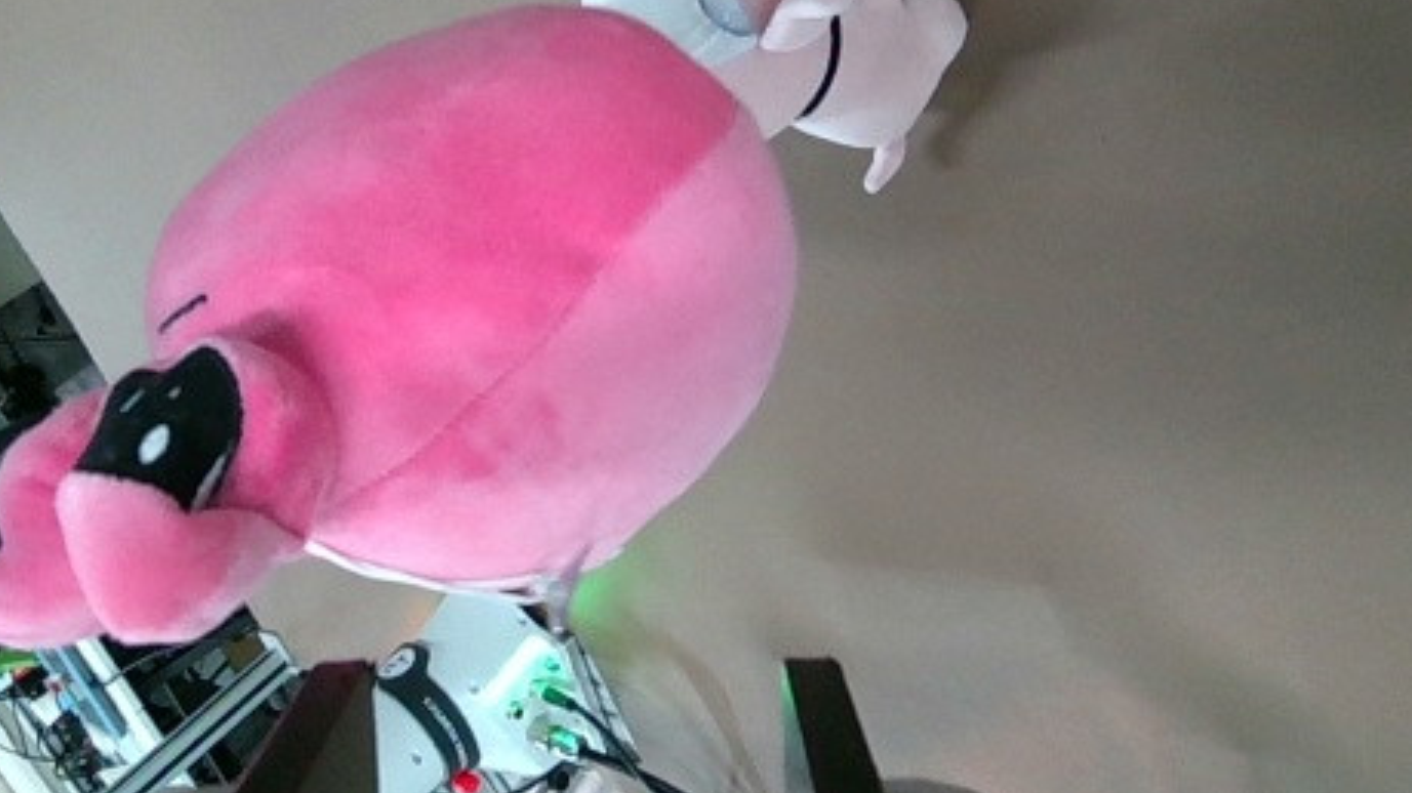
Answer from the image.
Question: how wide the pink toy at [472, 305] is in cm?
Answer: 13.6cm

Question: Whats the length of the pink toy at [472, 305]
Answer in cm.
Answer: 20.0cm

